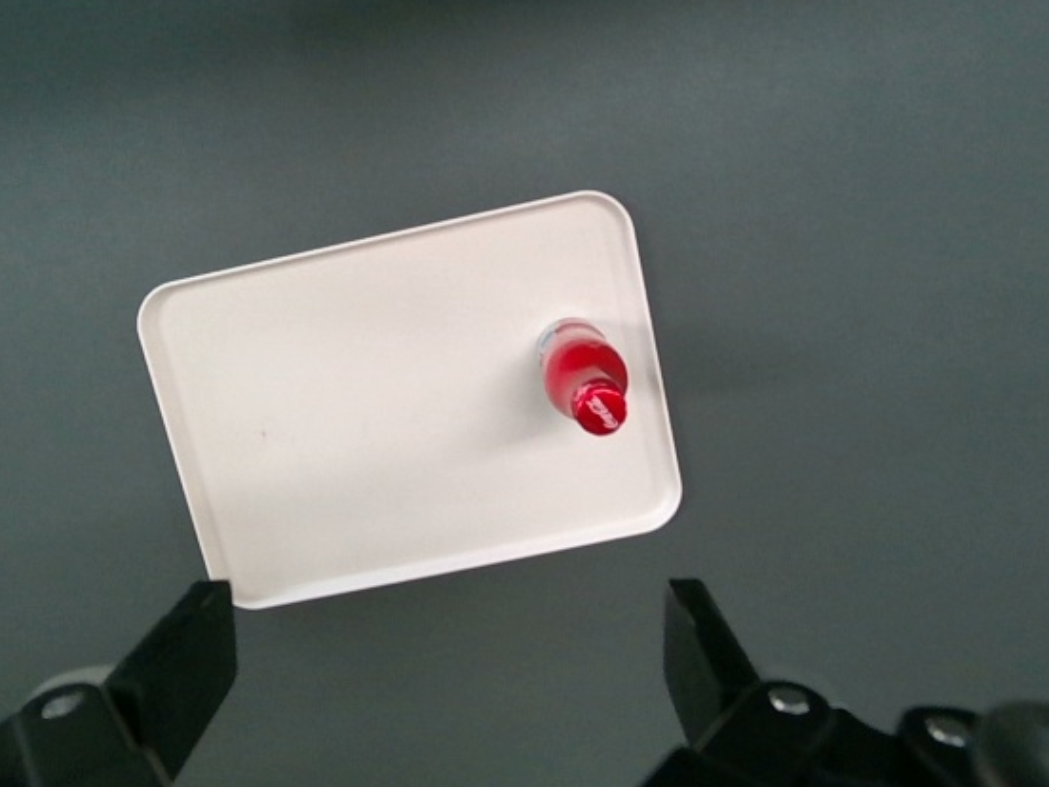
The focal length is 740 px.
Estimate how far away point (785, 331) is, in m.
0.555
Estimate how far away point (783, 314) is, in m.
0.553
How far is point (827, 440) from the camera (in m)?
0.566
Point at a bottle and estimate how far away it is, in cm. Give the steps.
Position in the image: (582, 367)
Edge pixels: (553, 402), (615, 351)
Size in pixels = sqrt((615 - 553)^2 + (402 - 351)^2) = 80 px
Physical size ≈ 4.8 cm
Depth = focal length * physical size / size in pixels = 740 * 4.8 / 80 = 44.4 cm
